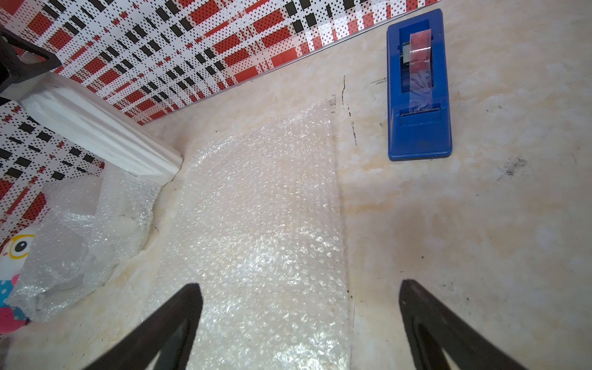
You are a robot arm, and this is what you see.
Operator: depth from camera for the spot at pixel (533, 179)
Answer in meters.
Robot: That's 0.184 meters.
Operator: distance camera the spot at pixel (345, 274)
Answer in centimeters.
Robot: Looks like 21.4 centimeters.
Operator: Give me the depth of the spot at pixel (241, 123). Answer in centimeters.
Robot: Somewhere near 43.0 centimeters.
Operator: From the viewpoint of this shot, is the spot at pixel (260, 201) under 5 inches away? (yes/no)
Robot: no
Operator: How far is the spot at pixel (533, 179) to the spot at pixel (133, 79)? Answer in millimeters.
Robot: Somewhere around 810 millimeters.
